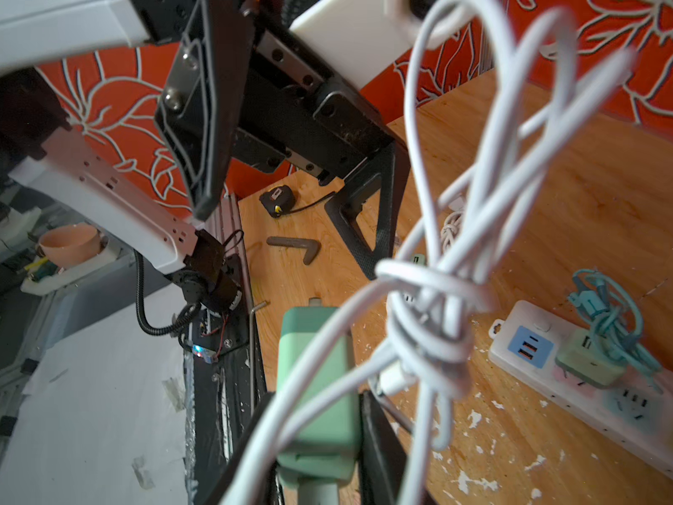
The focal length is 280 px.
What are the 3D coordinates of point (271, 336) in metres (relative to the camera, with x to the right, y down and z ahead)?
(-0.110, 0.129, 0.464)

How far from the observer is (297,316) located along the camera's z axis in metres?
0.104

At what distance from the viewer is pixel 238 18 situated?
10.8 cm

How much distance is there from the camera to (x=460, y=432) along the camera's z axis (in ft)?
1.100

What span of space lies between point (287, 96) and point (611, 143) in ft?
1.960

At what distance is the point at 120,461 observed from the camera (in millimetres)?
412

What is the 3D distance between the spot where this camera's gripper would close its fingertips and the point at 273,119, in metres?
0.141

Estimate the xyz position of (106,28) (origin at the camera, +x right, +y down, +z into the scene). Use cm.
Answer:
(-15.6, -14.2, 17.6)

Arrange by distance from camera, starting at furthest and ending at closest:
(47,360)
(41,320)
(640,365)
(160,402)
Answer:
(41,320), (47,360), (160,402), (640,365)

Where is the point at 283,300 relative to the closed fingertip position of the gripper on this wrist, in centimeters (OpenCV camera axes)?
(-8.9, 3.1, 40.3)

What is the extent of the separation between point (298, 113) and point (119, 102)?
1.899ft

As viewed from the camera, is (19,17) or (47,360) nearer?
(19,17)

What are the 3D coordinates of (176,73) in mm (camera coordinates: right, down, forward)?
(-72, -75, 120)

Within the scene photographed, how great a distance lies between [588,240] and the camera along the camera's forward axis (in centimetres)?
41.9

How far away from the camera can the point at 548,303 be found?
15.25 inches

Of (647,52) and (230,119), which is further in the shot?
(647,52)

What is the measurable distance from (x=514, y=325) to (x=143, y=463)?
1.758 ft

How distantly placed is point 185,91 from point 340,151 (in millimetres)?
94

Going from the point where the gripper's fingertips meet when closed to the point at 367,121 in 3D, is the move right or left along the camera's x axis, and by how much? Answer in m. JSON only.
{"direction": "right", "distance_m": 0.025}

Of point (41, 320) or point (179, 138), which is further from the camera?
point (41, 320)

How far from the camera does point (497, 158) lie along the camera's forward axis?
66 mm

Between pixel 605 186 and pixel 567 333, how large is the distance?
26.3 centimetres

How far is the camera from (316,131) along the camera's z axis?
0.560ft

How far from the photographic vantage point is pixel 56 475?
16.74 inches

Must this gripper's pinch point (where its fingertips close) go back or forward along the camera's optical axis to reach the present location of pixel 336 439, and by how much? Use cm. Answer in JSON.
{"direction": "back", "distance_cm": 1.9}

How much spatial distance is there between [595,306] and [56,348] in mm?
927

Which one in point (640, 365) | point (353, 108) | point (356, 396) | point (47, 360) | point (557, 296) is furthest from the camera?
point (47, 360)
